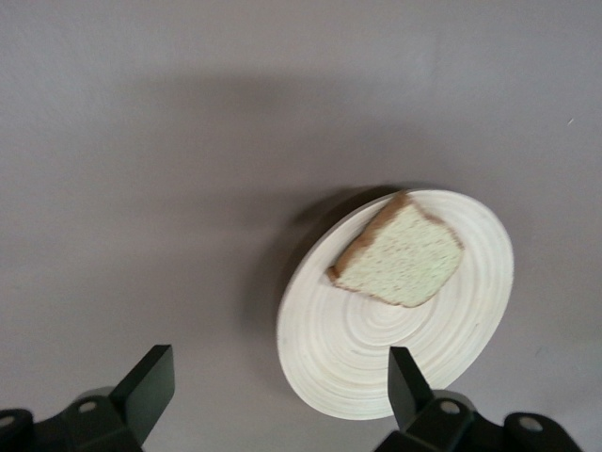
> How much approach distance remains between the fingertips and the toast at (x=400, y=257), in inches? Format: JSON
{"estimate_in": 8.7}
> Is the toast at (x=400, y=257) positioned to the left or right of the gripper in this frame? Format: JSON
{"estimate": "right"}
